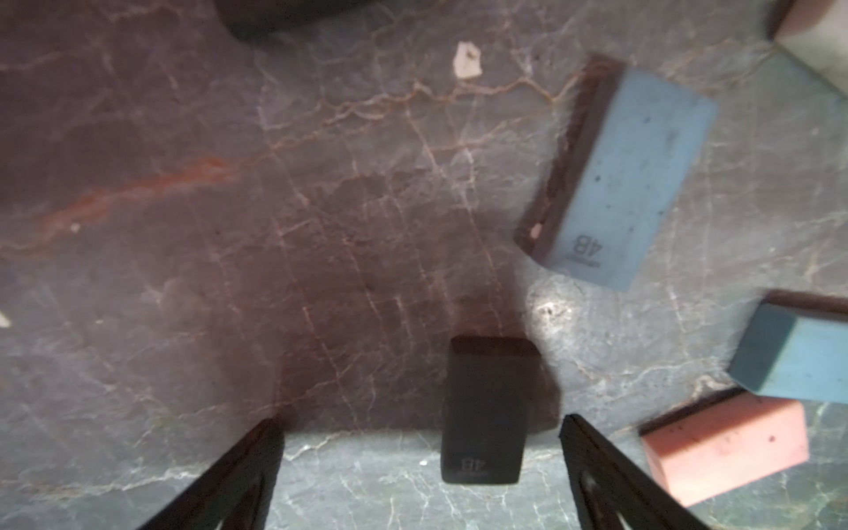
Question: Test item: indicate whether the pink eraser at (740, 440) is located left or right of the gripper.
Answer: Right.

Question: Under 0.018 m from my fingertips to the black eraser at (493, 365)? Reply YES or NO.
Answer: NO.

